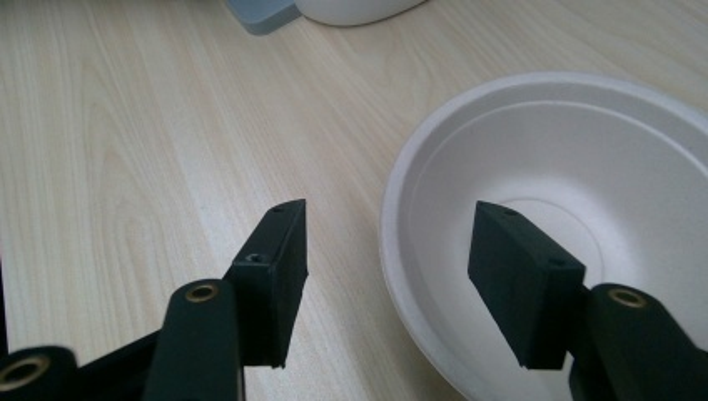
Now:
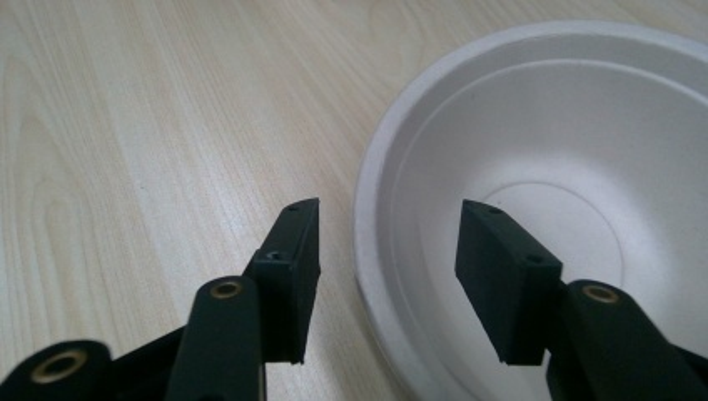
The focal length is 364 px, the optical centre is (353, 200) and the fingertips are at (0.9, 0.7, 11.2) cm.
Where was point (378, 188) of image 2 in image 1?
[399, 203]
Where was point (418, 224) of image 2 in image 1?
[431, 234]
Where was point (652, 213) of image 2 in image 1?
[624, 222]
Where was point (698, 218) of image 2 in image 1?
[659, 225]
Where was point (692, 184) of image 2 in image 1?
[652, 198]
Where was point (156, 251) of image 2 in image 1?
[216, 260]
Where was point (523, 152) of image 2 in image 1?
[517, 174]
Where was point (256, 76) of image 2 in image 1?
[293, 115]
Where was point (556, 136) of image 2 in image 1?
[543, 160]
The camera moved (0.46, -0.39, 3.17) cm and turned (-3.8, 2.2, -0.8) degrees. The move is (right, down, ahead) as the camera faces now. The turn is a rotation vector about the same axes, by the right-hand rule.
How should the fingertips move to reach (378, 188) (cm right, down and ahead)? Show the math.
In image 1: (399, 203)
Lens distortion: small
Without the rotation = (399, 203) rotated by (3.8, -2.2, 0.8) degrees = (385, 179)
Shift in y = 179 - 188 = -9 px, too small to triangulate
Estimated depth ≈ 9.9 cm
Right of the camera = (x - centre x) * depth / focal length = (378 - 353) * 9.9 / 364 = 0.7 cm
Down from the camera = (y - centre y) * depth / focal length = (188 - 200) * 9.9 / 364 = -0.3 cm
From the fingertips = (right, down, depth) - fingertips = (0.7, -0.3, 9.9) - (0.9, 0.7, 11.2) = (-0.2, -1.0, -1.3) cm
Between the fingers? maybe
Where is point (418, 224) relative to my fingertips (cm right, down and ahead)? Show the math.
In image 1: (431, 234)
Lens distortion: small
Without the rotation = (431, 234) rotated by (3.8, -2.2, 0.8) degrees = (416, 211)
Shift in y = 211 - 224 = -13 px
Pixels from centre = 211 - 200 = 11 px
Depth = (focal length * move down - pixels from centre * move ahead) / shift = (364 * (-0.39) - 11 * 3.17) / (-13) = (-141.96 - 34.87) / (-13) = -176.83 / (-13) = 13.6 cm
Right of the camera = (x - centre x) * depth / focal length = (418 - 353) * 13.6 / 364 = 2.4 cm
Down from the camera = (y - centre y) * depth / focal length = (224 - 200) * 13.6 / 364 = 0.9 cm
From the fingertips = (right, down, depth) - fingertips = (2.4, 0.9, 13.6) - (0.9, 0.7, 11.2) = (1.5, 0.2, 2.4) cm
Between the fingers? no
